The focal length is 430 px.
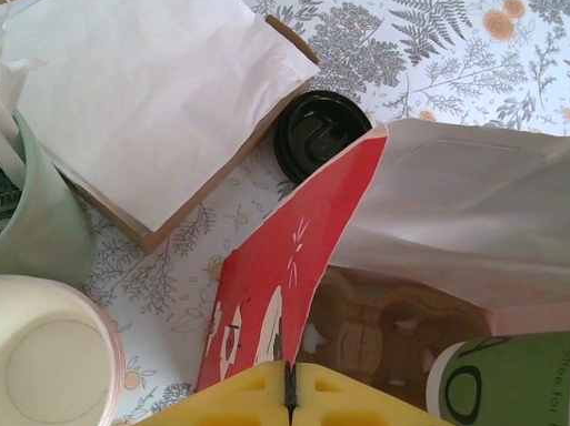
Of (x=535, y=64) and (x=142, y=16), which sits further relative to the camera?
(x=535, y=64)

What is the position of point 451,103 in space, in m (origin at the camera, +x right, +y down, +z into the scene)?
(0.176, -0.116, 0.461)

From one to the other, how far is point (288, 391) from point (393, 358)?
0.887 feet

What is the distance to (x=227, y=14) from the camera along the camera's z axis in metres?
0.367

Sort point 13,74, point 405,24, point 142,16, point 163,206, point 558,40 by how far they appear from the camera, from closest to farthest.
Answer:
1. point 13,74
2. point 163,206
3. point 142,16
4. point 405,24
5. point 558,40

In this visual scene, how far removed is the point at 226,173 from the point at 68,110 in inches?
4.99

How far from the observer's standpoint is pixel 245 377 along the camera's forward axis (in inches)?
3.20

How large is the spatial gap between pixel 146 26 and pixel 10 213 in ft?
0.654

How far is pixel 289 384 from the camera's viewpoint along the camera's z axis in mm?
79

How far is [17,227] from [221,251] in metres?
0.185

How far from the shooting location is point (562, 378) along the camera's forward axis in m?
0.153

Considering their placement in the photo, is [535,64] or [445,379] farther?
[535,64]

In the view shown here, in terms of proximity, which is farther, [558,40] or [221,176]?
[558,40]

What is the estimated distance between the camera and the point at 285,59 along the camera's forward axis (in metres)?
0.351

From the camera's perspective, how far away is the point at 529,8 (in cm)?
53.3

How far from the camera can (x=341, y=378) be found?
3.19 inches

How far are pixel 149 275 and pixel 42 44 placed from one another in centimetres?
19.3

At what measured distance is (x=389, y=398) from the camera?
0.239ft

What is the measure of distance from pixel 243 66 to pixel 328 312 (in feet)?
0.681

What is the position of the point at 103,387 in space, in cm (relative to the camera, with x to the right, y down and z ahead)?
(-11.3, 10.9, 26.3)

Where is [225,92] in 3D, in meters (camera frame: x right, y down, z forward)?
(-0.047, -0.095, 0.343)

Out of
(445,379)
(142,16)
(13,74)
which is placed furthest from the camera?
(142,16)

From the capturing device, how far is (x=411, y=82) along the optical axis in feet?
1.498
